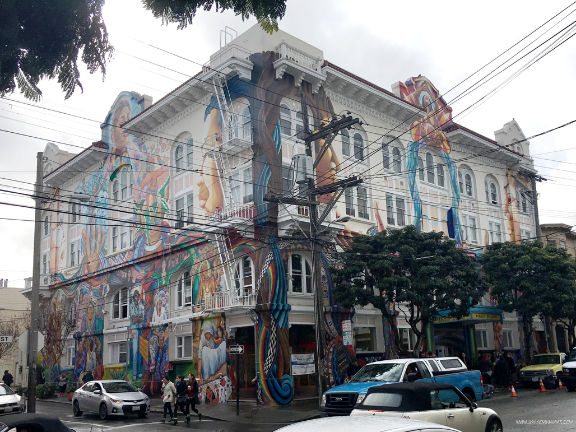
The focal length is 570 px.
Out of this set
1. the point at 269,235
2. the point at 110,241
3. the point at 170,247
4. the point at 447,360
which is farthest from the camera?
the point at 110,241

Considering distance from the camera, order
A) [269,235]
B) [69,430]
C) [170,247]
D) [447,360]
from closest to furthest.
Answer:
[69,430] < [447,360] < [269,235] < [170,247]

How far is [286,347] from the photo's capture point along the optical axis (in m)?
25.6

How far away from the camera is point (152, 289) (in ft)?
110

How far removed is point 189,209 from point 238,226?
589cm

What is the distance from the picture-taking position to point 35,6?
710 centimetres

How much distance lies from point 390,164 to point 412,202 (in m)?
2.80

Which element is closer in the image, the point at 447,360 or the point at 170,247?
the point at 447,360

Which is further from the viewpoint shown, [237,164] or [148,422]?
[237,164]

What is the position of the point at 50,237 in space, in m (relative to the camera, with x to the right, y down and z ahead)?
(-18.94, 1.70, 46.01)

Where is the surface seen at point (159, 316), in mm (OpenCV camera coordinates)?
(-7252, 5680, 32613)

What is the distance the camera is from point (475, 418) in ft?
36.6

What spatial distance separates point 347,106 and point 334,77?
2.08 meters

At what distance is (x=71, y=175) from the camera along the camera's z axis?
43.6 m

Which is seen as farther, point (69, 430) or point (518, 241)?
point (518, 241)

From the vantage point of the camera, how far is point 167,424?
66.4ft

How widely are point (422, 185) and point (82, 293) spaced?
24733mm

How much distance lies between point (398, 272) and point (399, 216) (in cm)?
812

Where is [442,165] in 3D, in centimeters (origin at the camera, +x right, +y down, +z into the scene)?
(1011, -329, 3743)

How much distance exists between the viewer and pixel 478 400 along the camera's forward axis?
2137cm

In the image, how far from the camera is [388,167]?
33991mm

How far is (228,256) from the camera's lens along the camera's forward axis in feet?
90.2

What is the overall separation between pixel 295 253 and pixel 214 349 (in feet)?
19.9
